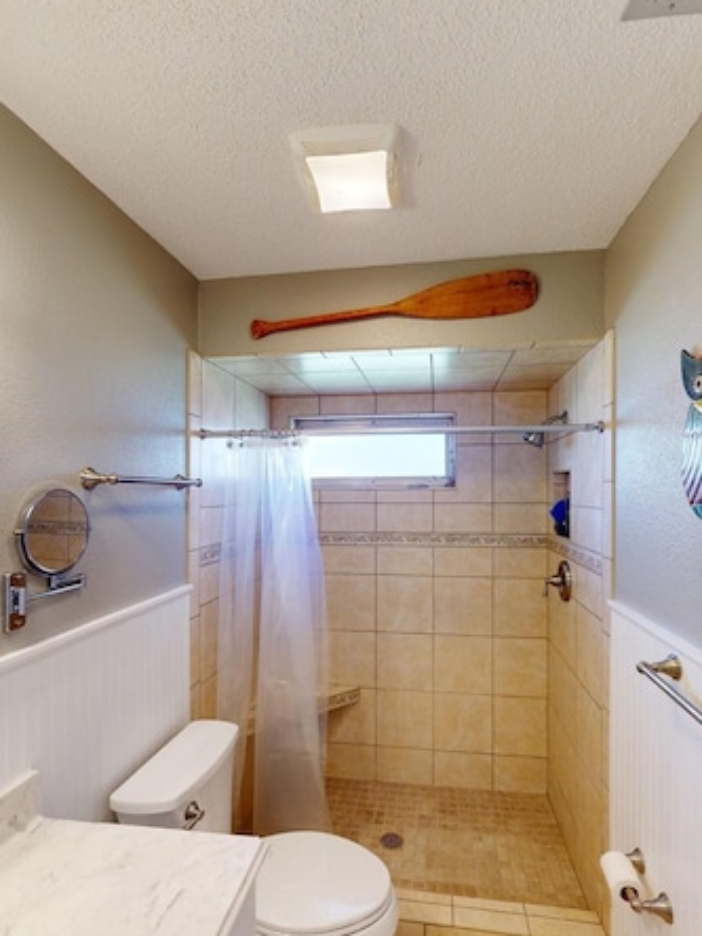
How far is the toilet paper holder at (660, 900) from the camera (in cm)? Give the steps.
Opposite edges: (626, 852), (669, 924)
Actual size ~ 19.5 cm
Size in pixels = sqrt((669 - 626)**2 + (924 - 852)**2) = 84 px
Focal length ~ 470 px
Depth = focal length * actual size / size in pixels = 470 * 19.5 / 84 = 109.1 cm
